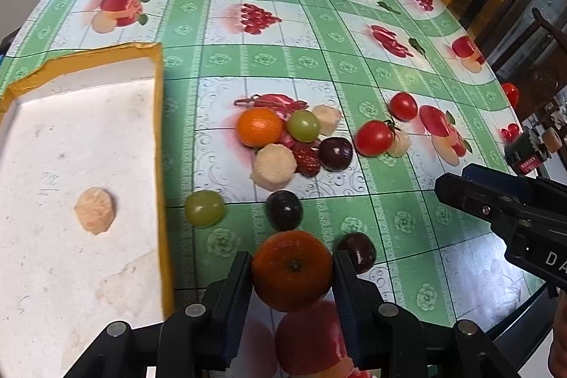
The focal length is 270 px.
Quick check: width of the round orange tangerine? Measure in mm. Leave out the unit.
33
Which sits in front relative to the camera, the dark plum or the green checked fruit-print cloth?
dark plum
What's the camera depth reading for the round orange tangerine? Measure in mm. Leave out the unit.
102
